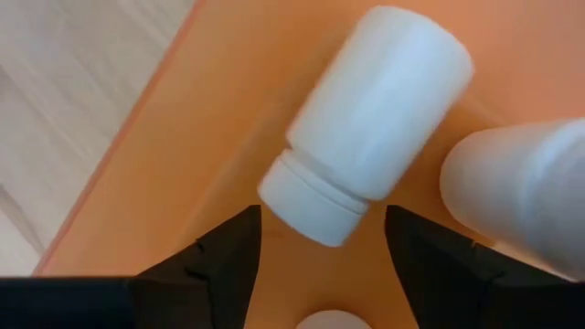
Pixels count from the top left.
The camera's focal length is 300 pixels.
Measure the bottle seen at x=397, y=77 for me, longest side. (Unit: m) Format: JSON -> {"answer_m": 0.075}
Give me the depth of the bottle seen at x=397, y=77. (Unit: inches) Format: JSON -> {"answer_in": 3.4}
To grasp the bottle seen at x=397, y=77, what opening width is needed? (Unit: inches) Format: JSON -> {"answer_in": 1.6}
